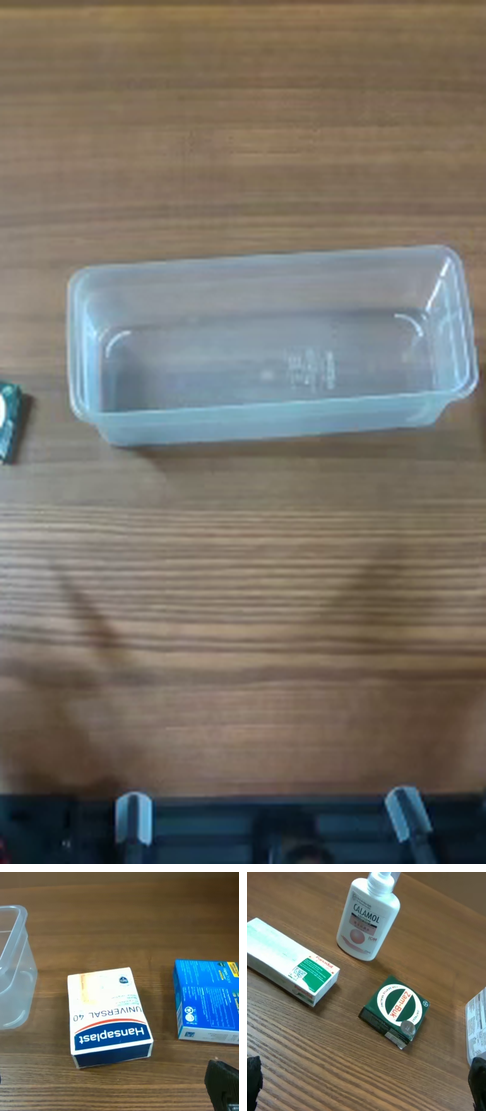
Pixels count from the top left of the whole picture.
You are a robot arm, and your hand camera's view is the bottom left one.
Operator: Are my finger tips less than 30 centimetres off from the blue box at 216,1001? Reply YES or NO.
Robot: YES.
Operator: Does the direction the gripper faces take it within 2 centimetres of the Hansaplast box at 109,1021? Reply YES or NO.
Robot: NO.
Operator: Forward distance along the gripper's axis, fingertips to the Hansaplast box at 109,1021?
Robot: About 4.4 inches.
